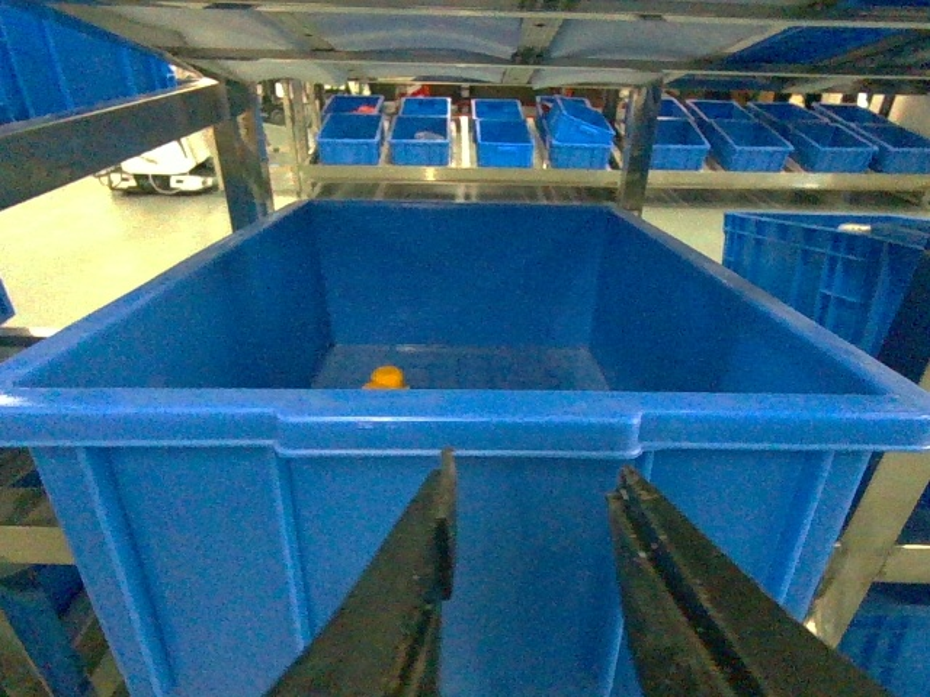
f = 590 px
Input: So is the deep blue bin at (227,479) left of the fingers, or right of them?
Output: left
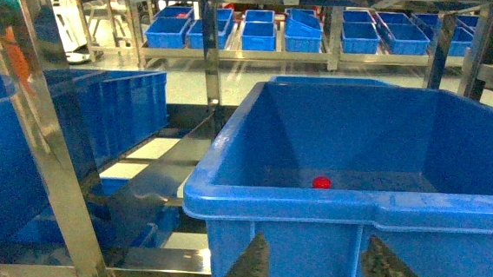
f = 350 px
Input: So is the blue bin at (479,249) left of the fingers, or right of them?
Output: right
